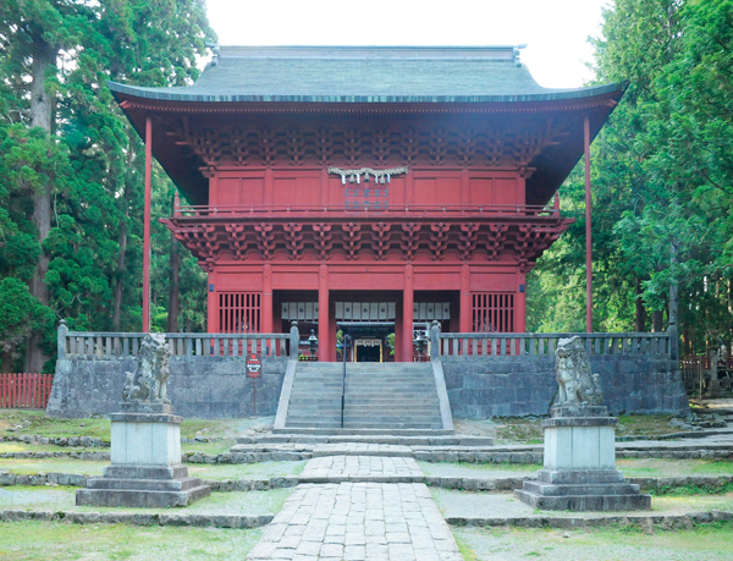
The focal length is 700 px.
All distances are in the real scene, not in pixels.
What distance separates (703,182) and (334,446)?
34.6 feet

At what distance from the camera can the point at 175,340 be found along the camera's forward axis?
19938 mm

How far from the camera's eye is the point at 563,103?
67.3ft

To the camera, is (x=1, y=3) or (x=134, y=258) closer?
(x=1, y=3)

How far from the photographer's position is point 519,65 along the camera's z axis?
26.2 metres

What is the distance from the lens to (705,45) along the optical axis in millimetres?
13383

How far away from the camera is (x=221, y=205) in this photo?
2259cm

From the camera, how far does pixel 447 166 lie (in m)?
22.8

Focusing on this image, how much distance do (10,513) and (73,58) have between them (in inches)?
983

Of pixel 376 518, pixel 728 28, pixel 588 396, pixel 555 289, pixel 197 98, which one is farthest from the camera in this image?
pixel 555 289

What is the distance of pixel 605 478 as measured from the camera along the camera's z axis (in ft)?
29.4

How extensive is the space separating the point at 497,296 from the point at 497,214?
262 centimetres

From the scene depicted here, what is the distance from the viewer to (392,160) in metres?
22.8

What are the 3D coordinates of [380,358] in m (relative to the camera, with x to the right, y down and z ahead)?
(0.67, 3.74, 33.59)

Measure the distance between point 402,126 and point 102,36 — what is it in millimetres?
14422

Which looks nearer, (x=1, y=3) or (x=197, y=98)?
(x=197, y=98)

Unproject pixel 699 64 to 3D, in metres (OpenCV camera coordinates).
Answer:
(6.57, -4.27, 13.85)

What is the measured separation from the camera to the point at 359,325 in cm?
2494

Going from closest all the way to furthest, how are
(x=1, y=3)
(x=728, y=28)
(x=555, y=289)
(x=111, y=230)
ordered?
(x=728, y=28), (x=1, y=3), (x=111, y=230), (x=555, y=289)

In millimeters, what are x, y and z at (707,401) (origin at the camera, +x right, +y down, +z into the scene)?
(12052, 4269, 24766)

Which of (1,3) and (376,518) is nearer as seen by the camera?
(376,518)

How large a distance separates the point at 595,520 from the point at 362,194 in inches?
625

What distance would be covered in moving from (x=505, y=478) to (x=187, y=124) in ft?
51.9
